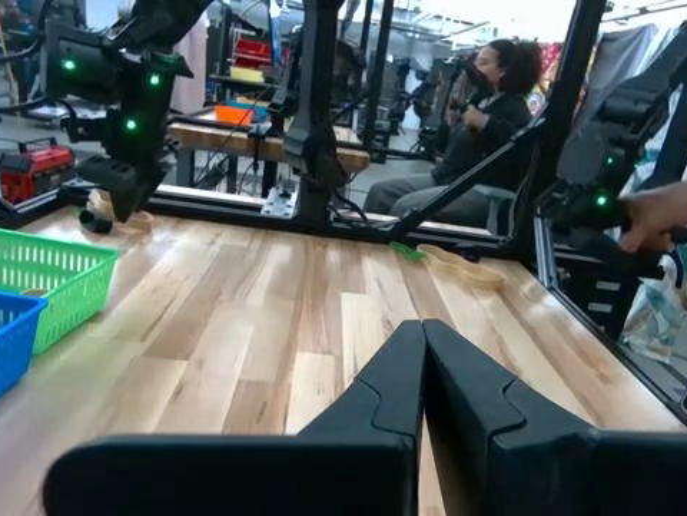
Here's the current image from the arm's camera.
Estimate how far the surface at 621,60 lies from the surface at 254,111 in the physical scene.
2586 millimeters
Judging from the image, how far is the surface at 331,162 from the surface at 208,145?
1188 millimeters
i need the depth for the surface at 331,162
725 millimeters
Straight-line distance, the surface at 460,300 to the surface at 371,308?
132 millimeters
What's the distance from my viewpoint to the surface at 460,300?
597 millimeters
